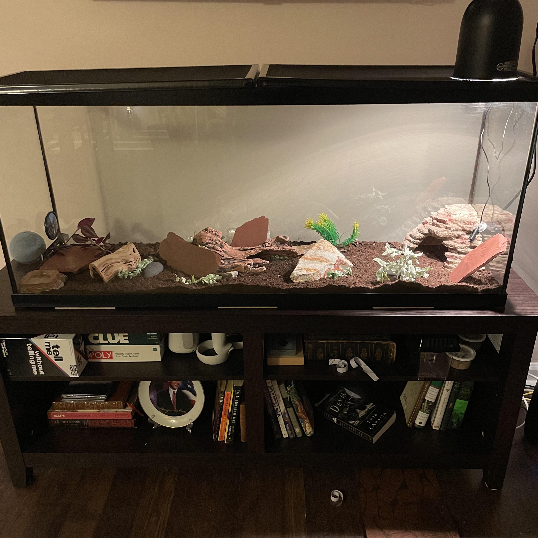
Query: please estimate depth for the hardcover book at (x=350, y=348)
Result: 2.30 m or so.
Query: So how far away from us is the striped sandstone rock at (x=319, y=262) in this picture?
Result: Somewhere near 2.19 m.
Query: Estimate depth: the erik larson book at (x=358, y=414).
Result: Roughly 2.46 m.
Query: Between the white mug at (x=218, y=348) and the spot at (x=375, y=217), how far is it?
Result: 0.59 m
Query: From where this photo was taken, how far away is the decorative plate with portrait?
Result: Looks like 2.45 m.
